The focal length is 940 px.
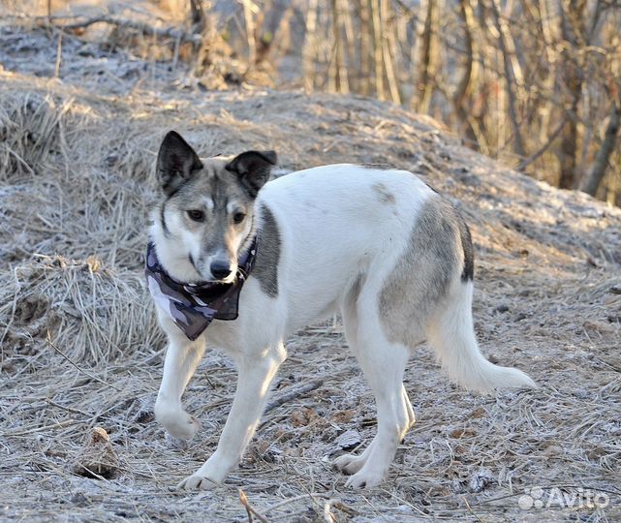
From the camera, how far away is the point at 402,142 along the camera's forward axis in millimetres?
9195

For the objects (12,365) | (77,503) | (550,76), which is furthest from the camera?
(550,76)

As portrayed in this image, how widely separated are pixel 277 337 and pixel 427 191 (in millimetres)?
1085

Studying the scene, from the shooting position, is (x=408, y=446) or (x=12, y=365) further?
(x=12, y=365)

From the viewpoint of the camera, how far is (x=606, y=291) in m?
6.73

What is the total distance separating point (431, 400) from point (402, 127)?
187 inches

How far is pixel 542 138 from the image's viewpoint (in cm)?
1296

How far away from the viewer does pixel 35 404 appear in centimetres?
541

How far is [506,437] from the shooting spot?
188 inches

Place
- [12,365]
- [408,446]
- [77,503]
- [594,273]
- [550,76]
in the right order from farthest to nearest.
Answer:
[550,76] > [594,273] > [12,365] > [408,446] > [77,503]

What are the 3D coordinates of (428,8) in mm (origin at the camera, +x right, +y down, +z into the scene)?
(1489, -3191, 11891)

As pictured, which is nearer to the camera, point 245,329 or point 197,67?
point 245,329

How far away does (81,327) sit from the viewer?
6090 mm

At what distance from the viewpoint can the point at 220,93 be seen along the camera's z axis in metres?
9.69

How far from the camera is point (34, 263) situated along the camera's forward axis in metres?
6.43

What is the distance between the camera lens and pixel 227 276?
13.0 feet

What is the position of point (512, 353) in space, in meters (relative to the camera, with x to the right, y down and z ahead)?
(1.23, 0.56, 5.79)

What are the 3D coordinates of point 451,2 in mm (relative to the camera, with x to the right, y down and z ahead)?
(2127, -3896, 14195)

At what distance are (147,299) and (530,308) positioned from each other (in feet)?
8.72

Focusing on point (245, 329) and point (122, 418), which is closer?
point (245, 329)

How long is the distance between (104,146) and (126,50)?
260cm

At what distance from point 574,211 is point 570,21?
11.0 ft

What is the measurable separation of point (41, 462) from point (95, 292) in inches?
76.0
